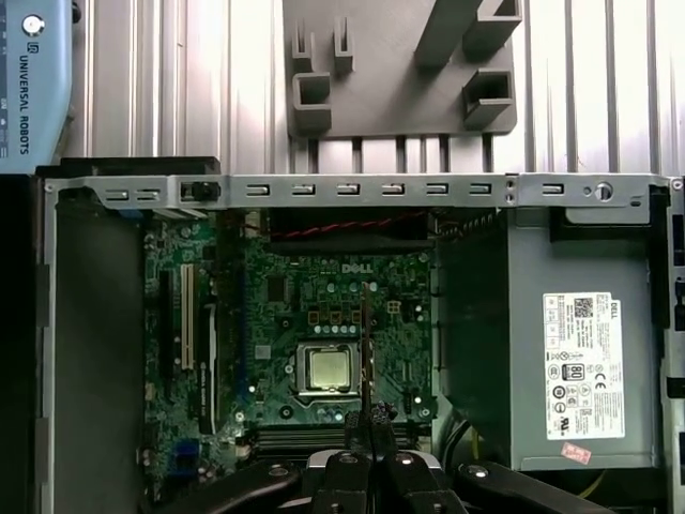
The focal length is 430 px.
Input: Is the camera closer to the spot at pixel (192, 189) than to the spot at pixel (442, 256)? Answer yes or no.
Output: yes
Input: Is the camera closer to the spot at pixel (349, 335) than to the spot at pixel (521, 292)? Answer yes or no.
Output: no
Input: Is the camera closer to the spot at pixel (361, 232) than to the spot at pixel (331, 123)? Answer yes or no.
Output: yes
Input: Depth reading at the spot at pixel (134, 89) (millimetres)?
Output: About 377 millimetres from the camera.
